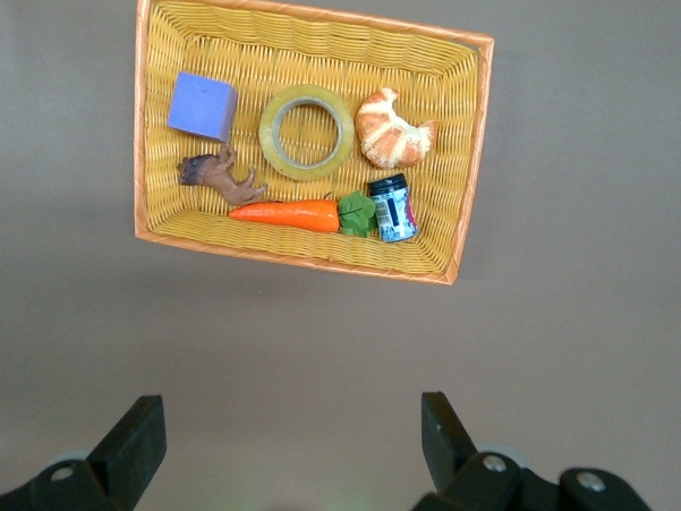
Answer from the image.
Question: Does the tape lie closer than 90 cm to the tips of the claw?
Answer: Yes

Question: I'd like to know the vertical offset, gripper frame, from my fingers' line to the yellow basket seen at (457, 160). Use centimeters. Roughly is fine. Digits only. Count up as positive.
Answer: 11

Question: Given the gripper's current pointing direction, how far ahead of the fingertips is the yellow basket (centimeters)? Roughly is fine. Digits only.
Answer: 38

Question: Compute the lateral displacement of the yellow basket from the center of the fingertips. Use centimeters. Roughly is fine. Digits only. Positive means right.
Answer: 18

